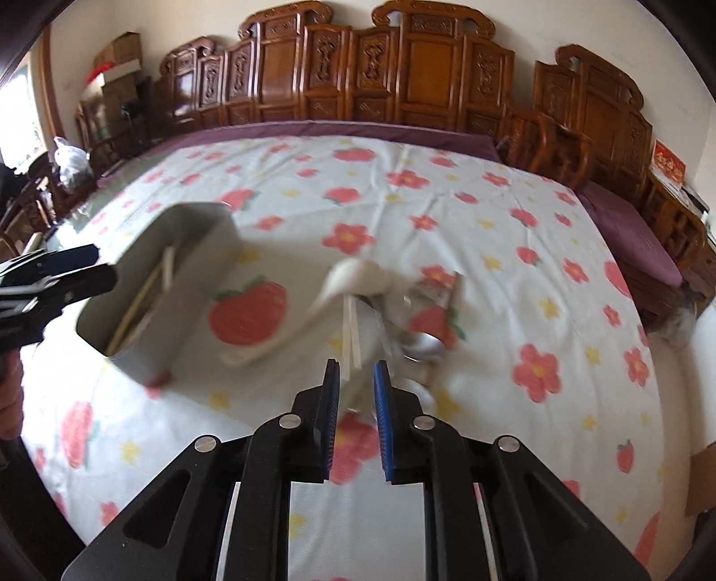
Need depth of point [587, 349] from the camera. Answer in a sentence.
The depth is 0.209 metres.
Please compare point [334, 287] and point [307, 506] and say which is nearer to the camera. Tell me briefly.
Point [307, 506], by the look of it.
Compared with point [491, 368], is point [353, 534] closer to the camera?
Yes
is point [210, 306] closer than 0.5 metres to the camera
Yes
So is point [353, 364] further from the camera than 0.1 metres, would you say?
Yes
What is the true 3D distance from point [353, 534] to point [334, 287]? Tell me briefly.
Approximately 0.195 metres.
